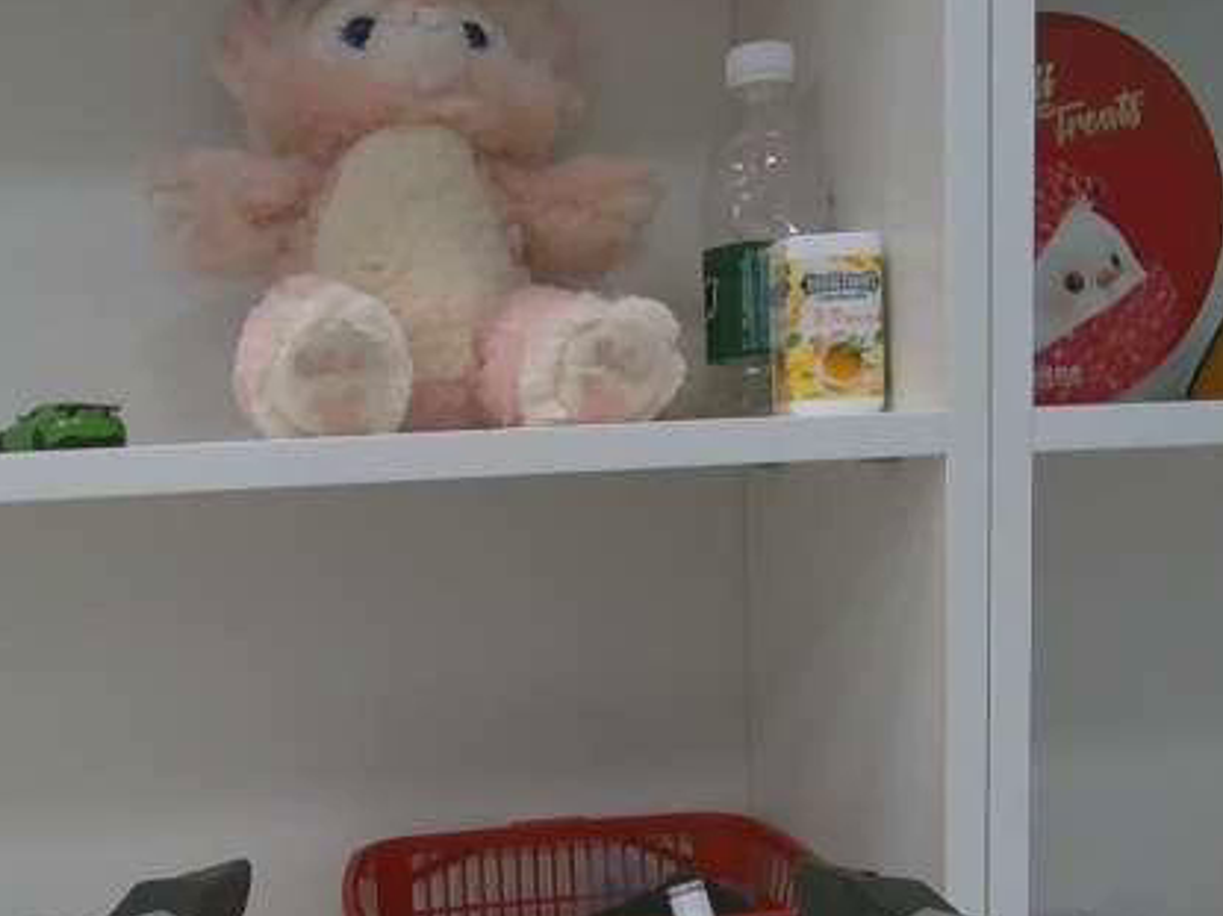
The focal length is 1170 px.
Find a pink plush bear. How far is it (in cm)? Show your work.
Pixel: (405, 204)
Opposite edges: (175, 225), (603, 159)
Span in the image = √((603 − 175)² + (225 − 159)²) = 433 px
Real span ≈ 21.4 cm
Distance = focal length × real span / span in the image = 1170 × 21.4 / 433 = 57.8 cm
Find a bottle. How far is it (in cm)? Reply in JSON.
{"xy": [764, 181], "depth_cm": 55.2}
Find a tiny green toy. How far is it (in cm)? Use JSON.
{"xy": [51, 425], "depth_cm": 50.5}
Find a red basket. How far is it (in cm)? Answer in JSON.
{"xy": [496, 888], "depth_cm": 71.3}
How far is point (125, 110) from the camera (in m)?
0.65
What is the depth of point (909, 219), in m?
0.49
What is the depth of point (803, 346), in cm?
51.0
